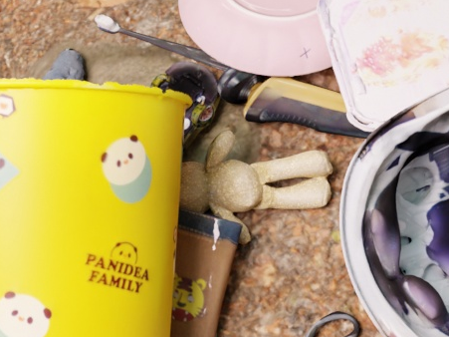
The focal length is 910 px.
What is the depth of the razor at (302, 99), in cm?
84.0
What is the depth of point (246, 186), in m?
0.792
